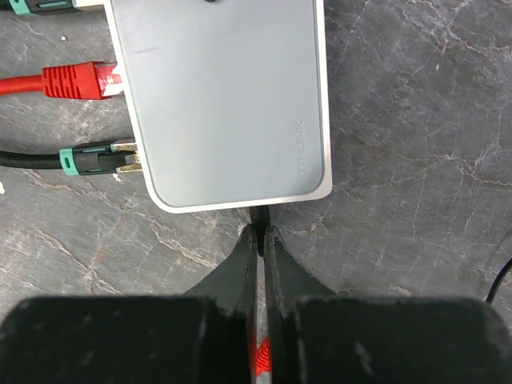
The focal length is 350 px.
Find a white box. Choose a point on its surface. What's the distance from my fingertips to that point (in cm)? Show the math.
Where the fingertips would meet: pixel (262, 233), depth ≈ 14.9 cm
White box: pixel (225, 97), depth ≈ 11.6 cm
Forward = object depth - fingertip depth = 11.6 - 14.9 = -3.3 cm
Right of the fingertips ≈ -1.2 cm
Down from the fingertips ≈ -4.9 cm
Straight-line distance = √(forward² + right² + down²) = √((-3.3)² + (-1.2)² + (-4.9)²) = 6.0 cm
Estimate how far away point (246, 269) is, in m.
0.095
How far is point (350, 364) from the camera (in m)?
0.030
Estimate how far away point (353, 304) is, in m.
0.034
